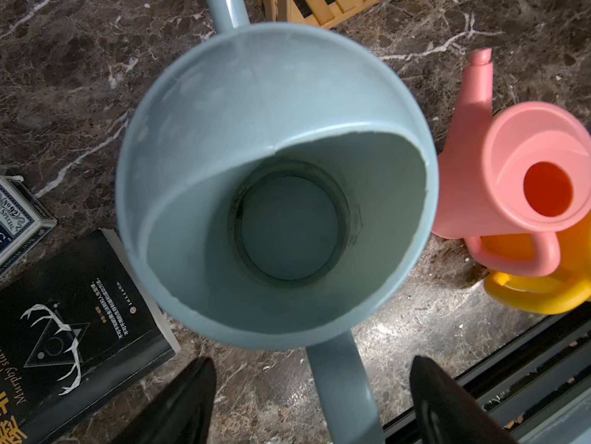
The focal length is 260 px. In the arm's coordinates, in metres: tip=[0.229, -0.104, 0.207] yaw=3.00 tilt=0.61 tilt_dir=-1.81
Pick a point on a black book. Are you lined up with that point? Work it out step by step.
Black book: pixel (56, 343)
Going straight down, the gripper lands at: (300, 297)
Error right in the image ≈ -0.241 m
Error up in the image ≈ -0.036 m
Image right, in the arm's axes = (cos(yaw), sin(yaw)) = (cos(3.00), sin(3.00)) = (-0.990, 0.141)
Image up, in the arm's axes = (-sin(yaw), cos(yaw)) = (-0.141, -0.990)
Move = error right * image right + error up * image up = -0.241 * (-0.990, 0.141) + (-0.036) * (-0.141, -0.990) = (0.244, 0.002) m
New position = tip + move = (0.229, -0.104) + (0.244, 0.002) = (0.473, -0.102) m
Length of the move = sqrt(0.244^2 + 0.002^2) = 0.244 m
Lined up (within 0.02 m)? 0.244 >= 0.02, so no
